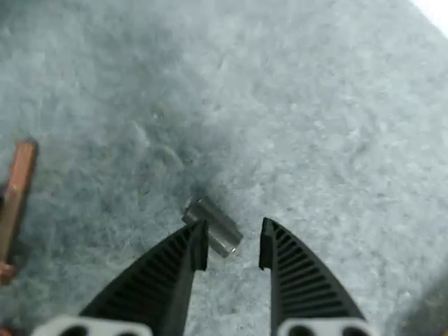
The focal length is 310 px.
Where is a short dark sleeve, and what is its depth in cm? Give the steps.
Pixel: (213, 225)
Edge pixels: (187, 201), (236, 247)
Size in pixels = sqrt((236 - 187)**2 + (247 - 201)**2) = 67 px
True size ~ 4.0 cm
Distance = focal length * true size / size in pixels = 310 * 4.0 / 67 = 18.5 cm
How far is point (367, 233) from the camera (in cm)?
21.5
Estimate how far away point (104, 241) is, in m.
0.17
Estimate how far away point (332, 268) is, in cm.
20.0
